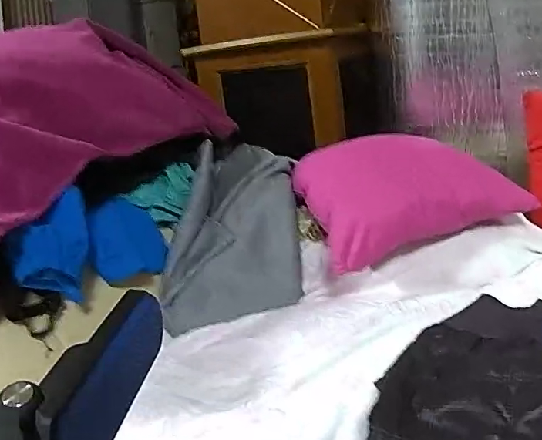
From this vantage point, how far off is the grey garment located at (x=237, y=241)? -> ~91.6 centimetres
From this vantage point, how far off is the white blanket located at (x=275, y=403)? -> ~61.5 centimetres
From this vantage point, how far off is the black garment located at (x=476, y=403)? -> ~46.0 centimetres
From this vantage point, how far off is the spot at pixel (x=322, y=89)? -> ~115.1 centimetres
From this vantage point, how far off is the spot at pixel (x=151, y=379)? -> ~71.1 centimetres
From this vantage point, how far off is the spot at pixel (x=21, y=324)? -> ~64.2 centimetres
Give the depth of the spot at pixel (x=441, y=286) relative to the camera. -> ~82.2 centimetres
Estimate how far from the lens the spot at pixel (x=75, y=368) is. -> ~9.5 centimetres
